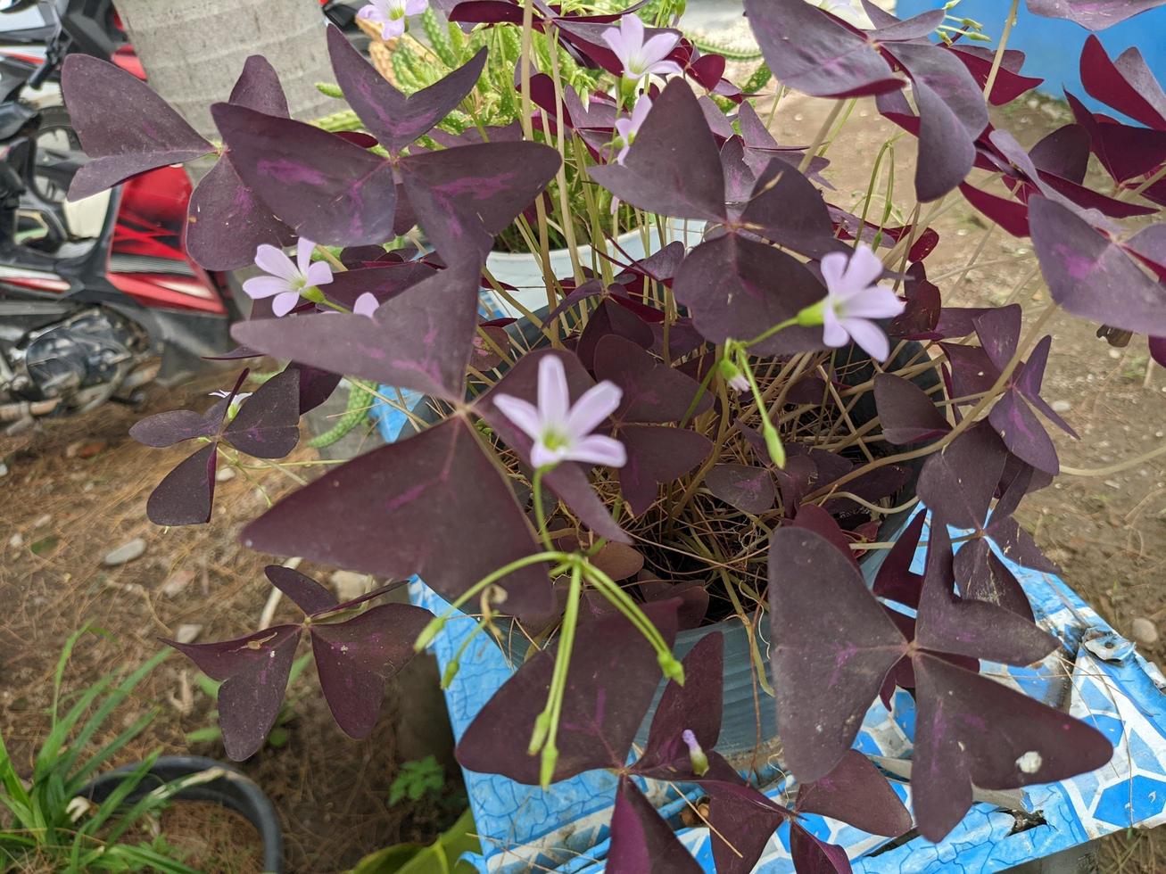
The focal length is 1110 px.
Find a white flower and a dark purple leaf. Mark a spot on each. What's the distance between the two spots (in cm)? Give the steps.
White flower: pixel (566, 420), depth ≈ 18.1 cm
Dark purple leaf: pixel (413, 519), depth ≈ 19.2 cm
Offset in the image plane ≈ 3.2 cm
Depth offset = 19.2 - 18.1 = 1.1 cm
Straight-line distance = √(offset in the image plane² + depth offset²) = √(3.2² + 1.1²) = 3.4 cm
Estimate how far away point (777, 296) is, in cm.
22.1
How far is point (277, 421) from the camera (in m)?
0.284
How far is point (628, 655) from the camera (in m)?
0.221
